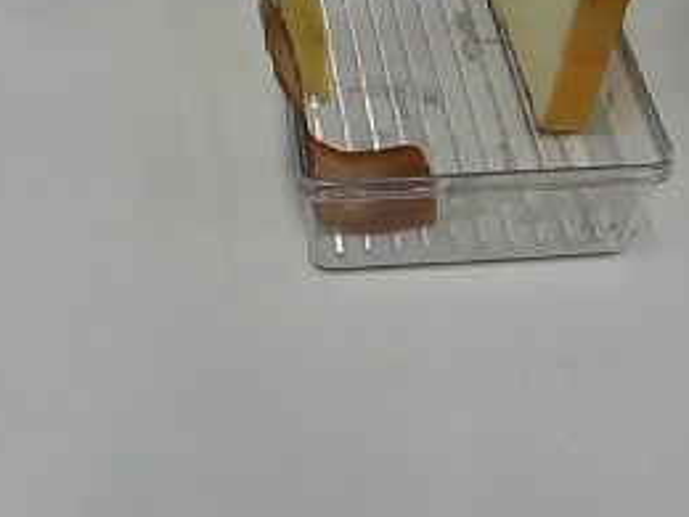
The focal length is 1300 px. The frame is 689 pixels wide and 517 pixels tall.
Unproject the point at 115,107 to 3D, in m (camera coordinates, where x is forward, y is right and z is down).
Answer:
(0.536, -0.094, -0.062)

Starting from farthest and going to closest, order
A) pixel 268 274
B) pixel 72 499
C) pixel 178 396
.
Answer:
pixel 268 274
pixel 178 396
pixel 72 499

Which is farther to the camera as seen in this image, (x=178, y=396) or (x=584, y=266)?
(x=584, y=266)

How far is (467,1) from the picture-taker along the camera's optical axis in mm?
599

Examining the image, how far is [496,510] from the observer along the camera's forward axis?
415 mm

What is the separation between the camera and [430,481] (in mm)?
421

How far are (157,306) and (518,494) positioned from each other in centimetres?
14.4

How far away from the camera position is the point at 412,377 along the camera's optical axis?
1.476 feet

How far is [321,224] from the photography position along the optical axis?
0.478 m

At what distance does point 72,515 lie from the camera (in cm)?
40.4

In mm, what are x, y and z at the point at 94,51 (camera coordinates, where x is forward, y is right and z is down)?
(558, -106, -88)

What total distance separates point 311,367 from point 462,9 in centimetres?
21.8

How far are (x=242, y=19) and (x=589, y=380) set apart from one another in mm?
233

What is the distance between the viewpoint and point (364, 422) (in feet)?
1.429

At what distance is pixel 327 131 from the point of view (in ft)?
1.754

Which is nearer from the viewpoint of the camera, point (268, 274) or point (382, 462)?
point (382, 462)

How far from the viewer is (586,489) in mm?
423

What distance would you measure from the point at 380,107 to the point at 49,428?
203mm

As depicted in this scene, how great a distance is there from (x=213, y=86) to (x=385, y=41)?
0.081m

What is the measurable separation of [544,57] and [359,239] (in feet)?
0.374

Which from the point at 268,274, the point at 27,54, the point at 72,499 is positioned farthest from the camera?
the point at 27,54

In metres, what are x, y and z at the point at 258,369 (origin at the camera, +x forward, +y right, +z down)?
(0.449, -0.030, 0.038)
